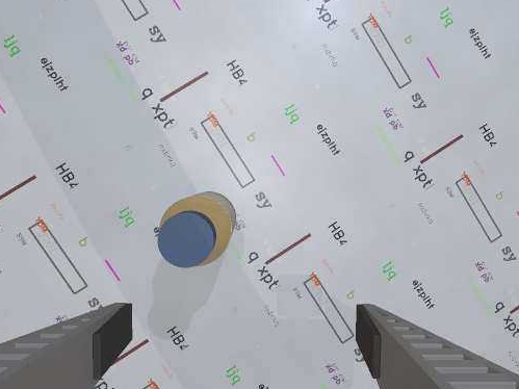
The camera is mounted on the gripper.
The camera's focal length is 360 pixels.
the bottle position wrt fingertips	32 mm to the left, then 20 mm up, then 70 mm forward.
